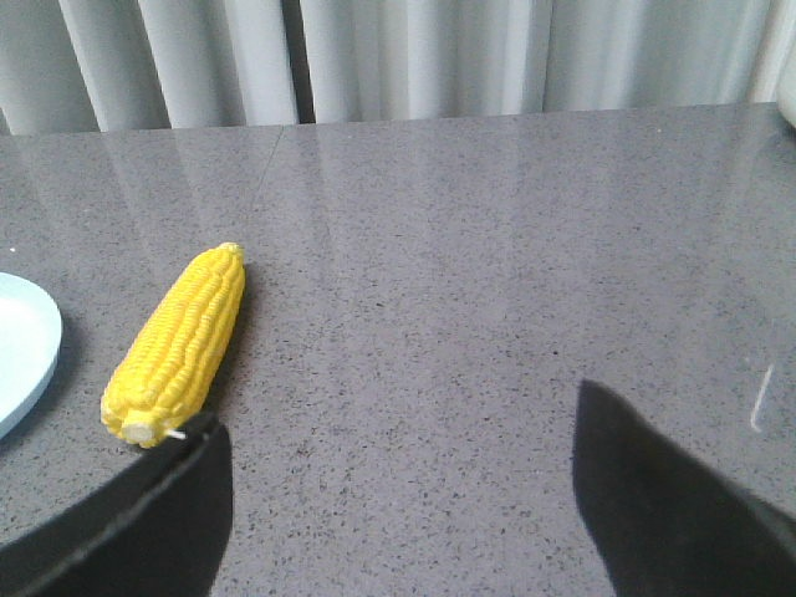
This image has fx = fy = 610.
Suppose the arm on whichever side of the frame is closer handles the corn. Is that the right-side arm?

No.

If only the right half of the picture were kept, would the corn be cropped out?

Yes.

